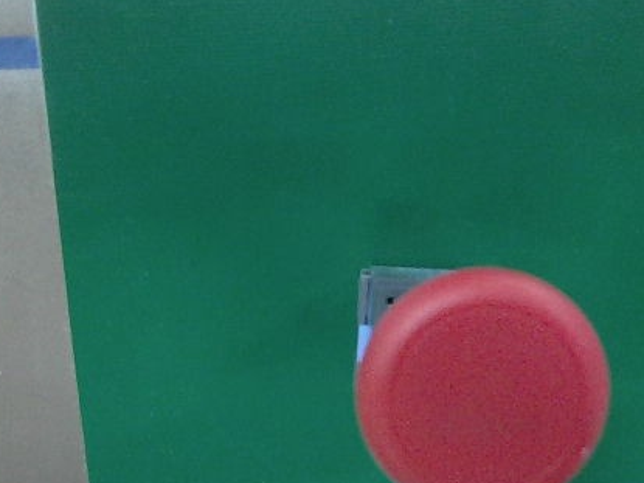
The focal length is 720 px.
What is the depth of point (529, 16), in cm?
17.0
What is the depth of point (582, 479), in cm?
18.7
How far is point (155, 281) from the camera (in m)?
0.18
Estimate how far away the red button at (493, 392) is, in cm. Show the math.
True size ≈ 5.3 cm
Opposite edges: (356, 392), (609, 392)
Apparent size = 609 − 356 = 253 px
Depth = focal length × true size / apparent size = 720 × 5.3 / 253 = 15.1 cm
